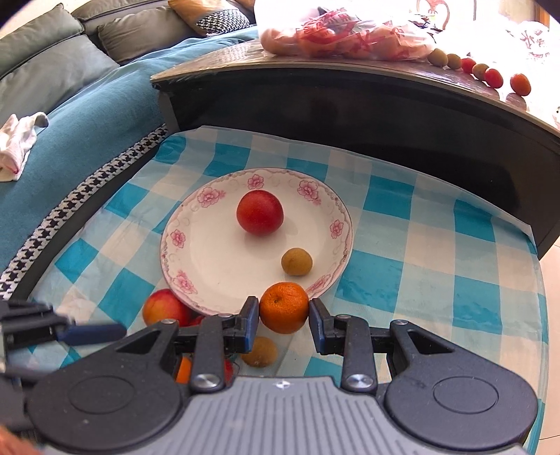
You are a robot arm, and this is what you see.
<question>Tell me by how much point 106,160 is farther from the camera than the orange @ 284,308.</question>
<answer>17.2 cm</answer>
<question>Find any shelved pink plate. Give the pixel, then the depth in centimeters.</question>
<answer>I can't tell, because I don't see any shelved pink plate.</answer>
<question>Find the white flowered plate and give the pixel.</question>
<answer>210,252</answer>
